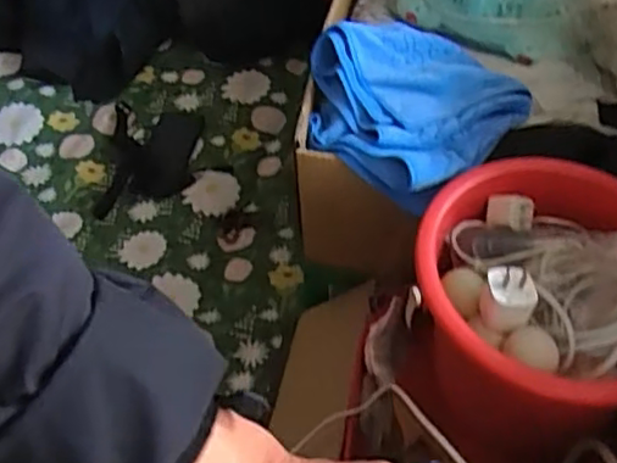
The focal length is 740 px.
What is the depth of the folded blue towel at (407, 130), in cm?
72.7
